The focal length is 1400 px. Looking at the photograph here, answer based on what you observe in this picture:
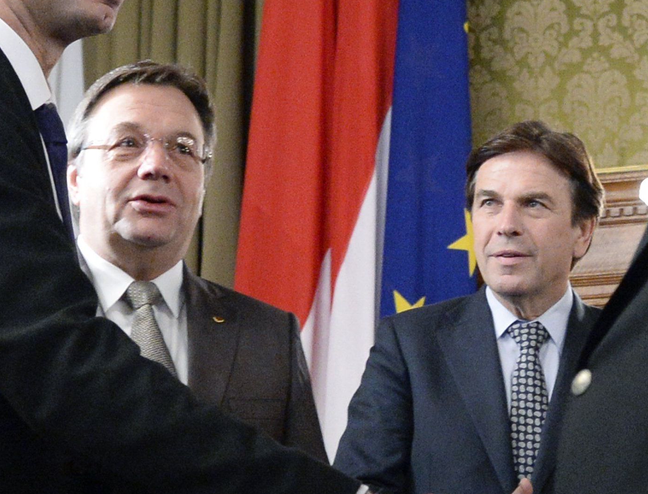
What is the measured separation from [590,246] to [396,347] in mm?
1565

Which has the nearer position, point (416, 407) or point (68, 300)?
point (68, 300)

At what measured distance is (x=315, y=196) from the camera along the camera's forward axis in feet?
14.9

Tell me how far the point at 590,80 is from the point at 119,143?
7.72ft

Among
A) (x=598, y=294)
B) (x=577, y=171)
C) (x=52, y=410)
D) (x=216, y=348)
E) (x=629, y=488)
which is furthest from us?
(x=598, y=294)

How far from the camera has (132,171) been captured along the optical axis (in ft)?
9.23

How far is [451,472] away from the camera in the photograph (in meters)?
2.75

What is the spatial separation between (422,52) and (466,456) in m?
2.11

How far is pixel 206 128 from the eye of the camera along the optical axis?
9.95 ft

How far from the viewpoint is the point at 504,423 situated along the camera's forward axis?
9.09ft

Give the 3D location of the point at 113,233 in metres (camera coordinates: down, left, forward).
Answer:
(-0.03, 0.40, 2.77)

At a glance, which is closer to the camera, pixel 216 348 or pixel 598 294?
pixel 216 348

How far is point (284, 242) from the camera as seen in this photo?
451 cm

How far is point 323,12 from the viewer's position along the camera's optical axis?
15.3 feet

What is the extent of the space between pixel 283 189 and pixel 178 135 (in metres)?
1.66

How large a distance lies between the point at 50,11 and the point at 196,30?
106 inches

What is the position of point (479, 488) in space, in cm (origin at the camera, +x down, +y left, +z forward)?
(47, -30, 271)

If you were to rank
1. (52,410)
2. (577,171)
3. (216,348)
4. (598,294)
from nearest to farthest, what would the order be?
1. (52,410)
2. (216,348)
3. (577,171)
4. (598,294)

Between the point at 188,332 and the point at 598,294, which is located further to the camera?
the point at 598,294

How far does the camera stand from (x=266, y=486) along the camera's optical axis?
5.97 feet

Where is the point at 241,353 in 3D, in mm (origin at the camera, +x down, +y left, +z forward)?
(203, 155, 2691)

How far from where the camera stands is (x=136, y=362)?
1.82 meters

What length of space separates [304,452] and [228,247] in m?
2.41
